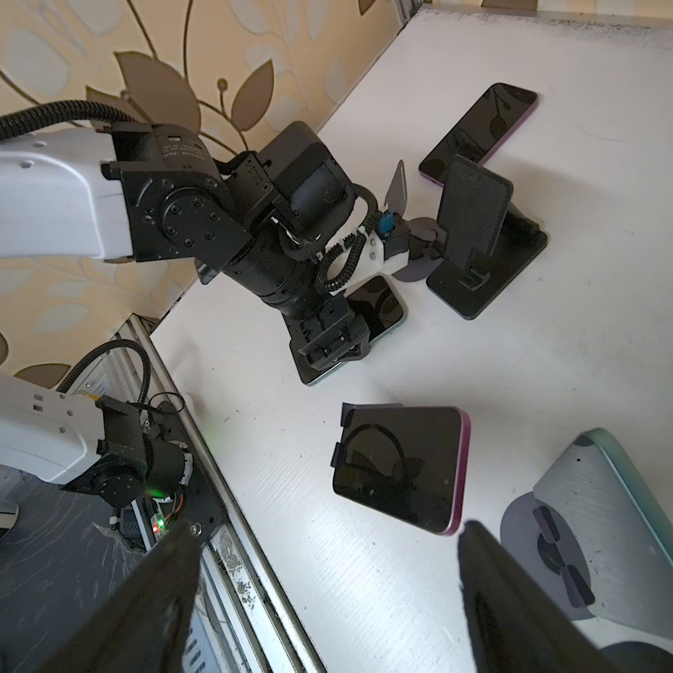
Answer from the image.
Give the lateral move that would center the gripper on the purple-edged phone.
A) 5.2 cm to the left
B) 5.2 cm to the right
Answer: B
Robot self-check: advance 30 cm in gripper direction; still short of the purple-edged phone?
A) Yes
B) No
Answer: B
